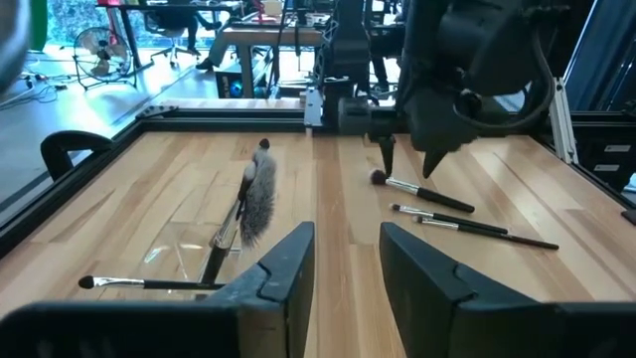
If the camera image is displayed rotated a half-turn, which side, left or right, would the fluffy grey-headed brush at (256,200) be on relative to the thin handle at (429,195)?
(1) right
(2) left
1
If a sideways scanning beam hits the fluffy grey-headed brush at (256,200) after the thin handle at (429,195), is it travelling toward the left or right?
(1) left
(2) right
1
Moving straight at a fixed speed, which of the fluffy grey-headed brush at (256,200) or the thin handle at (429,195) would take the camera fewer seconds to touch?
(1) the thin handle
(2) the fluffy grey-headed brush
2
Under the convention that brightness falls off with distance from the lens in a depth image, which object shows up more brightly, the thin handle at (429,195) or the fluffy grey-headed brush at (256,200)?
(1) the thin handle
(2) the fluffy grey-headed brush
2
